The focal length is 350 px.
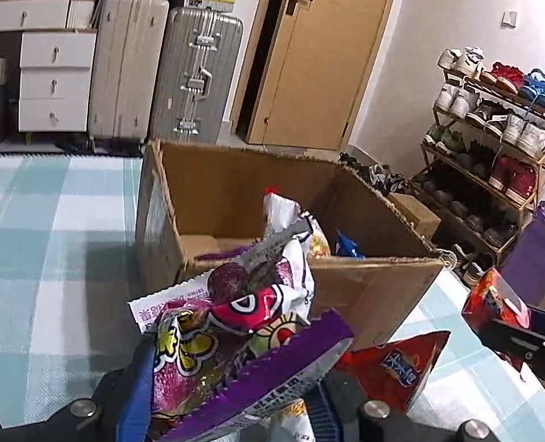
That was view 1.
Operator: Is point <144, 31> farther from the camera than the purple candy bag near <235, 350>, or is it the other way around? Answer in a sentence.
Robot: For point <144, 31> versus the purple candy bag near <235, 350>, the deeper object is point <144, 31>.
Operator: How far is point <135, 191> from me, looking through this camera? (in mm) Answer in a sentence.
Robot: The distance between the camera and point <135, 191> comes out to 467 mm.
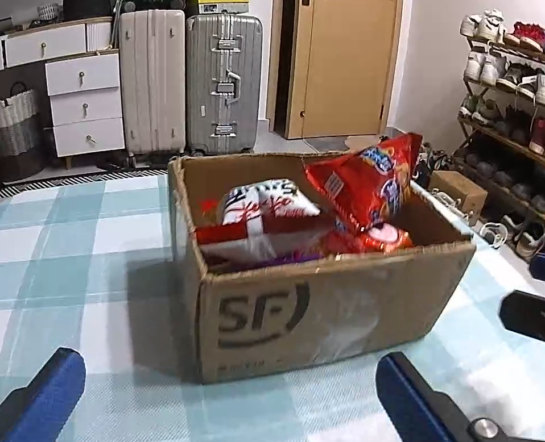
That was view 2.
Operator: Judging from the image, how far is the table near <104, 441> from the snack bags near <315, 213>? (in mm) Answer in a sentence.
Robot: The distance separating the table near <104, 441> and the snack bags near <315, 213> is roughly 227 mm.
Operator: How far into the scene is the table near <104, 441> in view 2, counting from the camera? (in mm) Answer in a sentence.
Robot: Looking through the camera, the table near <104, 441> in view 2 is about 195 mm away.
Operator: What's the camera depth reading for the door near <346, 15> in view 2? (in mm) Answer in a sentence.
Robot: Measured from the camera, the door near <346, 15> in view 2 is 2207 mm away.
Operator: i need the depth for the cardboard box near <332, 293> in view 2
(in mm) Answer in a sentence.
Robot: By my estimate, the cardboard box near <332, 293> in view 2 is 230 mm from the camera.
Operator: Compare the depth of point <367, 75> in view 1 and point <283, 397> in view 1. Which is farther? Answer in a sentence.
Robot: Measured from the camera, the farther of point <367, 75> in view 1 and point <283, 397> in view 1 is point <367, 75> in view 1.
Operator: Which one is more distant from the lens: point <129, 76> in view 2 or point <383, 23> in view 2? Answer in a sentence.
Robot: From the camera's viewpoint, the farther of point <129, 76> in view 2 and point <383, 23> in view 2 is point <383, 23> in view 2.
